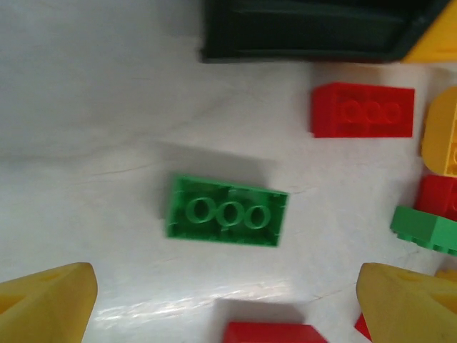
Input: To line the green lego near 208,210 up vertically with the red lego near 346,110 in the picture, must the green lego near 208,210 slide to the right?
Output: yes
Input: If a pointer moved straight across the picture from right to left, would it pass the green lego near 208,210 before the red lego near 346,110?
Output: no
